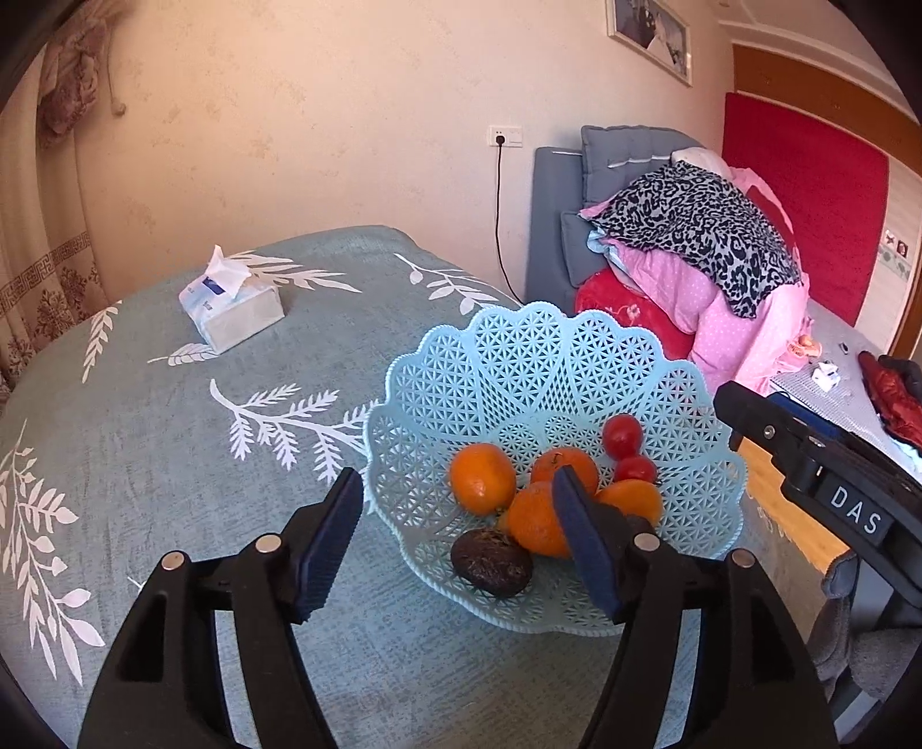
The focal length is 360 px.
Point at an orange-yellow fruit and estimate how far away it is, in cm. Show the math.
Pixel: (482, 474)
Opposite edges: (469, 445), (496, 510)
Apparent size = √((496 − 469)² + (510 − 445)²) = 70 px
Physical size ≈ 3.8 cm
Depth = focal length × physical size ÷ apparent size = 360 × 3.8 ÷ 70 = 19.5 cm
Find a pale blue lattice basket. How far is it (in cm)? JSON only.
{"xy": [529, 381], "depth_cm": 25.5}
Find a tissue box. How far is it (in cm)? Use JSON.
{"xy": [225, 321], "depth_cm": 29.5}
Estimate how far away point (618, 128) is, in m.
1.16
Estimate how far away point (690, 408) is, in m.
0.20
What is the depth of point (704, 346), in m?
0.93
